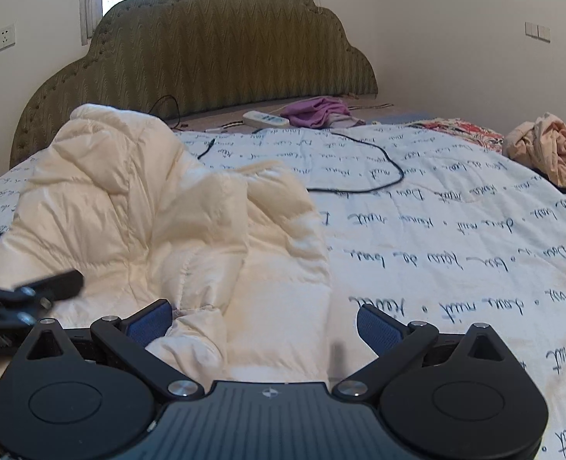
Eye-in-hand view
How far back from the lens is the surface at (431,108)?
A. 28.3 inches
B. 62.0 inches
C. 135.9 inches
B
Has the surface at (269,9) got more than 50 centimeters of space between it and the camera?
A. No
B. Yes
B
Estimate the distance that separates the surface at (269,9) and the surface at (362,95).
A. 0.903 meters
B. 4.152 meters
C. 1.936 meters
A
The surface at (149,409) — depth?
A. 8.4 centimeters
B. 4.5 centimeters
B
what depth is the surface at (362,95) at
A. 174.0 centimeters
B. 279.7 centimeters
A
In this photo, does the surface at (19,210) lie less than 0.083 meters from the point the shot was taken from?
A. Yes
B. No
B
